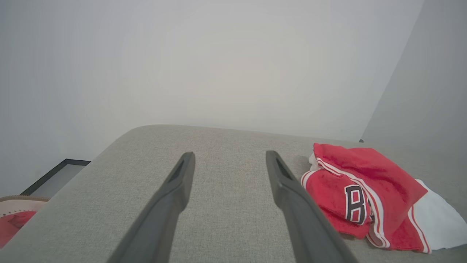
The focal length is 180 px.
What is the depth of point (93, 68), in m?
0.65
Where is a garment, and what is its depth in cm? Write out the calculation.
Pixel: (368, 193)
Edge pixels: (370, 243), (400, 168)
Span in pixels = √((400 - 370)² + (243 - 168)²) = 81 px
Actual span ≈ 11.8 cm
Distance = focal length × actual span / span in pixels = 180 × 11.8 / 81 = 26.2 cm
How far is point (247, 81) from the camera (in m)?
0.68
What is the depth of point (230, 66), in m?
0.65
